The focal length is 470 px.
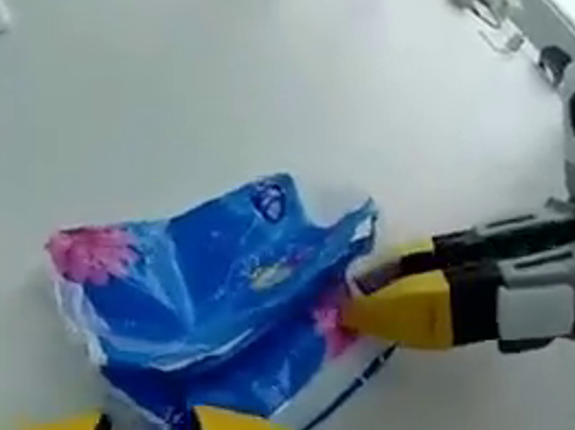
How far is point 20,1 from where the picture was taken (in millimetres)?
227

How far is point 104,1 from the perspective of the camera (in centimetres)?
26.6

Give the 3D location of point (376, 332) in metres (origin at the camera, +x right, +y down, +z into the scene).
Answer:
(0.040, 0.049, 0.191)

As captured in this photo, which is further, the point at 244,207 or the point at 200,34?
the point at 200,34

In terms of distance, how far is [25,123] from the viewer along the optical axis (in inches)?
7.20

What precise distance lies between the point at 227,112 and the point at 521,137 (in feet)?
1.517

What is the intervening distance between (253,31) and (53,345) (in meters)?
0.272

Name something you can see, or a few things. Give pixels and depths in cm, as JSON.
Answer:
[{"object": "blue plastic tissue pack", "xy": [218, 301], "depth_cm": 16.1}]

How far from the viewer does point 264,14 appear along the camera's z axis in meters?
0.361

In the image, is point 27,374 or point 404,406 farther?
point 404,406

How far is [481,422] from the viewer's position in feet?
0.774

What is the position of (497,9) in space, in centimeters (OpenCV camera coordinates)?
(68.7, -59.7, 122.6)

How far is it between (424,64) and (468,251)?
341 millimetres

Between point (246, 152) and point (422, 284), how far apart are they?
0.119m

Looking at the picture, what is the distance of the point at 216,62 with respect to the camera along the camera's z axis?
0.283 metres

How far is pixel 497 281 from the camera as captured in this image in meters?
0.167

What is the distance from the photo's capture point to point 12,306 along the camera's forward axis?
13.9 centimetres
